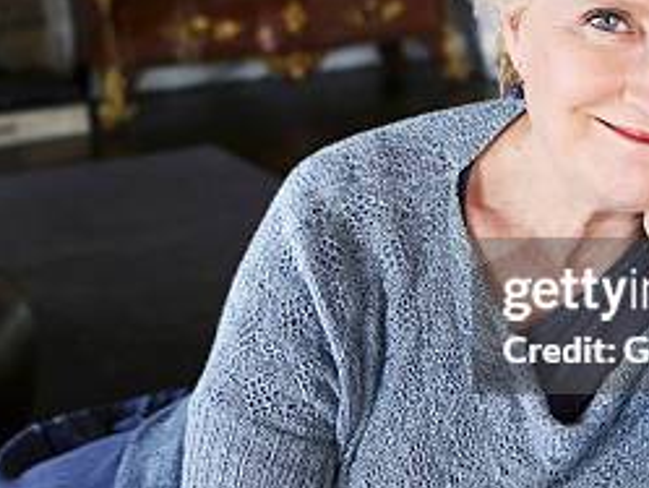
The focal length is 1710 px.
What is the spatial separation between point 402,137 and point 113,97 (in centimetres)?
436

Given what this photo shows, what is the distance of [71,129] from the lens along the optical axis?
220 inches

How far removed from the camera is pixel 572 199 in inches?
51.2

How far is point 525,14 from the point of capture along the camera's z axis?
1.26 meters

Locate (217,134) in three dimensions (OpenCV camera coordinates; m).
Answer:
(-0.34, -0.35, 5.44)

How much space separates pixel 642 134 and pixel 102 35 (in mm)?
4436

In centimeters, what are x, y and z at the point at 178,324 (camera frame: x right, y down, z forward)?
(-31, 17, 364)

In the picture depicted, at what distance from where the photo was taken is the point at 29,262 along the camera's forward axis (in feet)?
13.6

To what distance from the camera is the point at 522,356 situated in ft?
4.17

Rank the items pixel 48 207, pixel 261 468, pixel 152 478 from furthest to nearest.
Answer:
pixel 48 207 → pixel 152 478 → pixel 261 468

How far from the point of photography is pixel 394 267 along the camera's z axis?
50.1 inches

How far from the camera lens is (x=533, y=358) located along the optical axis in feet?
4.18

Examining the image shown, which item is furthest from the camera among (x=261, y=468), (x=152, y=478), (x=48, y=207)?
(x=48, y=207)

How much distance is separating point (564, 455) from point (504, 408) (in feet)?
0.18

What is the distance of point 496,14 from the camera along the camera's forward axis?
4.27 ft

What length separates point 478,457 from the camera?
1272 millimetres

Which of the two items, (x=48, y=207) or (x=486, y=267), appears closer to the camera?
(x=486, y=267)

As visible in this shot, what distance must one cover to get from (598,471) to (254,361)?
267 millimetres

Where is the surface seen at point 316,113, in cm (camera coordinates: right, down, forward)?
(-3, -43, 564)

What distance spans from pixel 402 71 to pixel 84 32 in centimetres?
119

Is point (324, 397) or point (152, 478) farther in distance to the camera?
point (152, 478)

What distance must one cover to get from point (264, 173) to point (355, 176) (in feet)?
11.7
